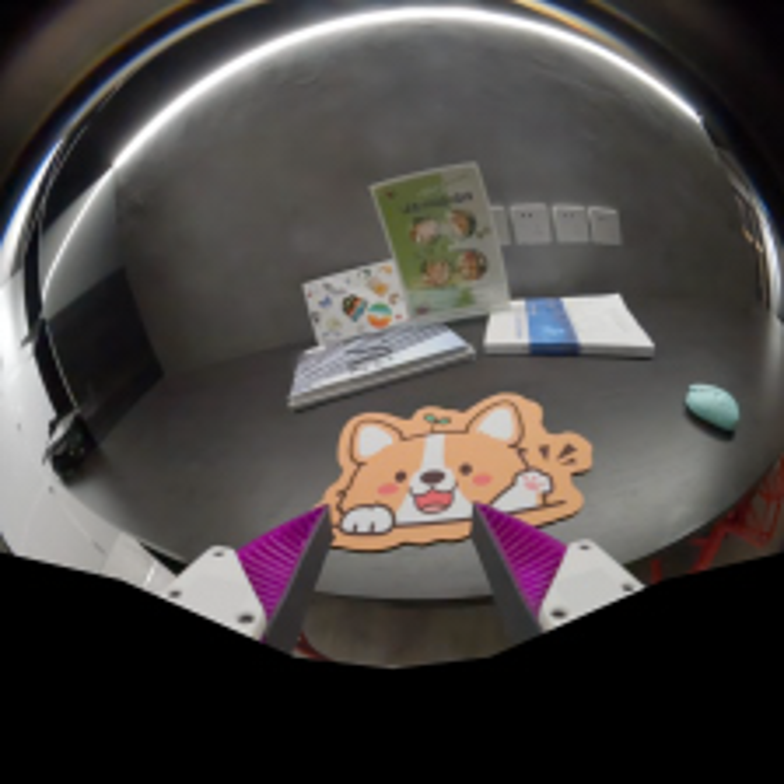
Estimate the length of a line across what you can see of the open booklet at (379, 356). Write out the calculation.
Physical size ~ 30.3 cm
Endpoints: (293, 382), (457, 334)
Size in the image = sqrt((457 - 293)**2 + (382 - 334)**2) = 171 px
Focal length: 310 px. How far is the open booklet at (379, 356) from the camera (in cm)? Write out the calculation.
Depth = focal length * physical size / size in the image = 310 * 30.3 / 171 = 54.9 cm
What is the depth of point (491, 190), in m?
0.517
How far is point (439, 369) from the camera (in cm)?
46.7
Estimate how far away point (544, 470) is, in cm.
25.2
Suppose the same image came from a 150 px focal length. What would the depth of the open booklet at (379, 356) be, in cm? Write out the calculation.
Depth = focal length * physical size / size in the image = 150 * 30.3 / 171 = 26.6 cm
